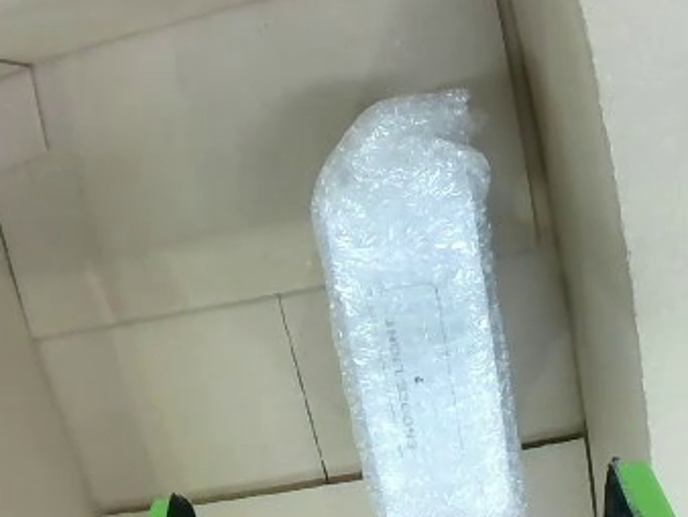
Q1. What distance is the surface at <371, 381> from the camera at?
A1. 243 mm

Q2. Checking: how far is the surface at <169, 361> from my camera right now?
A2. 333 mm

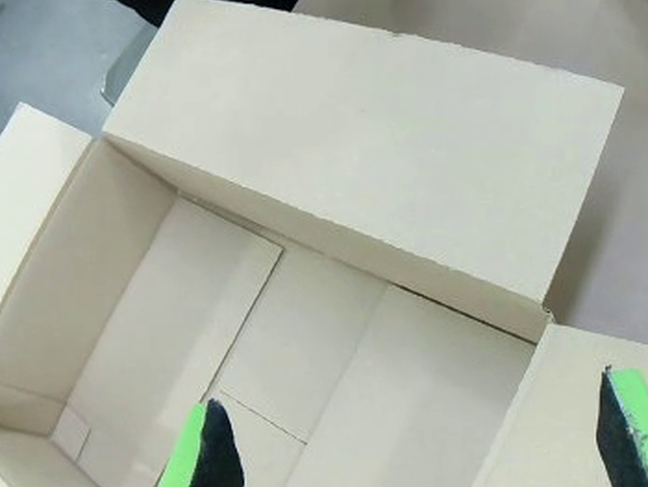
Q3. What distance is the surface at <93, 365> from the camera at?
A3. 543 mm

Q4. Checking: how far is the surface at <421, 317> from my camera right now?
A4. 433 mm

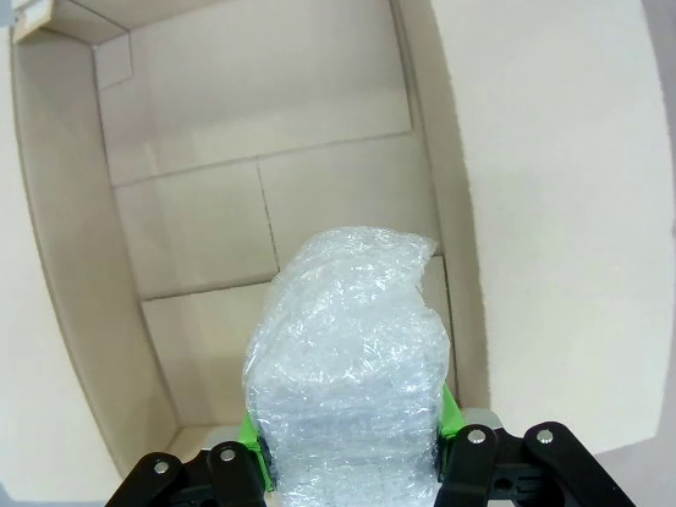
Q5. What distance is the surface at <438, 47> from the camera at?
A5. 203 mm

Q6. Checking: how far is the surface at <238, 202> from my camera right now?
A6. 323 mm

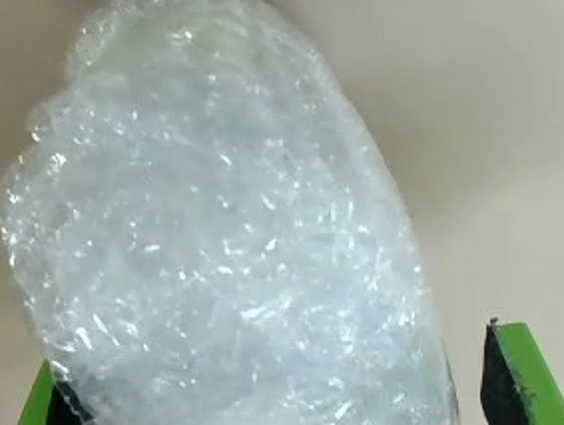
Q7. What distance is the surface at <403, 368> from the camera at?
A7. 109 mm

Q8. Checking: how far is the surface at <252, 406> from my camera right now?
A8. 104 mm

